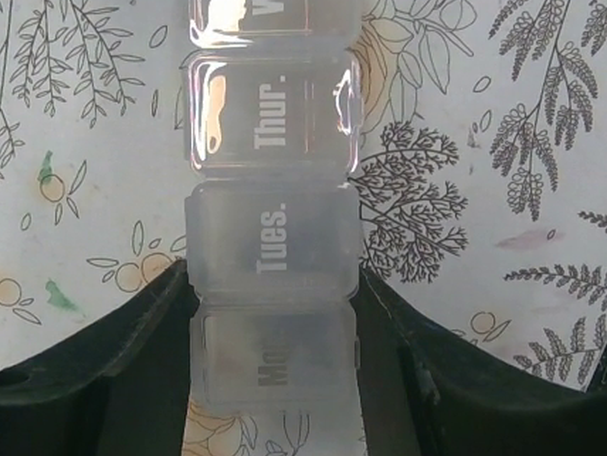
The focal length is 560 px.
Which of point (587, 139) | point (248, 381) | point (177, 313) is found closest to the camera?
point (177, 313)

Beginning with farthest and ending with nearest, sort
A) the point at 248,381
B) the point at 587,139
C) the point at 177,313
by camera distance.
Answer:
the point at 587,139
the point at 248,381
the point at 177,313

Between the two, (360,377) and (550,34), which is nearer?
(360,377)

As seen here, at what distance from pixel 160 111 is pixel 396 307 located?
0.09m

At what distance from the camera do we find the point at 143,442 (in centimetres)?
9.1

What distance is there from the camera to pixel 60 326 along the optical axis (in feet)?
0.59

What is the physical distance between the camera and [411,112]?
0.16 metres

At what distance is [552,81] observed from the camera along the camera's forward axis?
15.7 centimetres

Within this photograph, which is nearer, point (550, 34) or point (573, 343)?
point (550, 34)

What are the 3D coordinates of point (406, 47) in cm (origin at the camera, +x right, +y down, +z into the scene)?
(2.9, -5.1, 15.6)

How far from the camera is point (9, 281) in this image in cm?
17.6

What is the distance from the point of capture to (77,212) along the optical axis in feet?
0.56

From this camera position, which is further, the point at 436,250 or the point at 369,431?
the point at 436,250

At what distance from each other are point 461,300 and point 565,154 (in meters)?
0.05

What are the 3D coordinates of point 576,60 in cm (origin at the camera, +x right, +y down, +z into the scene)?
(7.6, -4.7, 15.5)

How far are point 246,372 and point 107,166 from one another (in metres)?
0.08

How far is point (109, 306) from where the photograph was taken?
0.581 ft

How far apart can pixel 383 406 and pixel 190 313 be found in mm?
54

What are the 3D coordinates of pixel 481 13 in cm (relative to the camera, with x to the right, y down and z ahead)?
(4.9, -5.9, 15.3)

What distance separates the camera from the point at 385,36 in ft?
0.51

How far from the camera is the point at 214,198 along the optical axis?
0.410 feet

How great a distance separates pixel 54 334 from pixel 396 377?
0.13 metres

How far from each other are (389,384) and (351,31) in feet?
0.27
